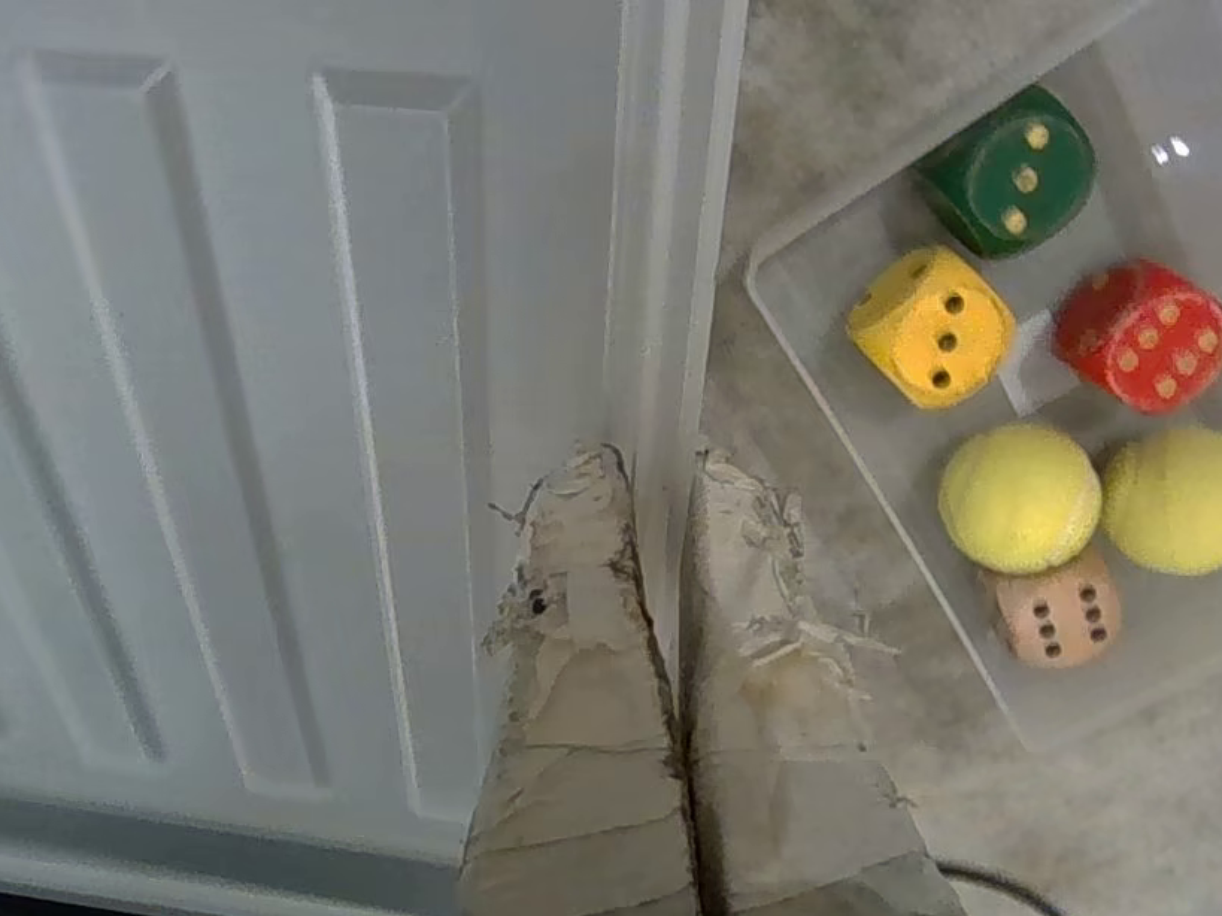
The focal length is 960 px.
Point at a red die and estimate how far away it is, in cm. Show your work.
Location: (1140, 340)
Edges: (1073, 291), (1214, 377)
Apparent span = √((1214 - 1073)² + (377 - 291)²) = 165 px
Actual span ≈ 6.5 cm
Depth = focal length × actual span / apparent span = 960 × 6.5 / 165 = 37.8 cm
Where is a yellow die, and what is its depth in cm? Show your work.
Location: (928, 322)
Edges: (881, 274), (987, 381)
Apparent span = √((987 - 881)² + (381 - 274)²) = 151 px
Actual span ≈ 6.0 cm
Depth = focal length × actual span / apparent span = 960 × 6.0 / 151 = 38.1 cm
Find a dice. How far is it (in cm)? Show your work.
Location: (1007, 176)
Edges: (976, 122), (1051, 234)
Apparent span = √((1051 - 976)² + (234 - 122)²) = 135 px
Actual span ≈ 5.1 cm
Depth = focal length × actual span / apparent span = 960 × 5.1 / 135 = 36.3 cm
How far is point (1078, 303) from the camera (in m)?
0.405
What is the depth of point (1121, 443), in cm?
44.0
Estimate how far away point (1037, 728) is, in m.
0.502
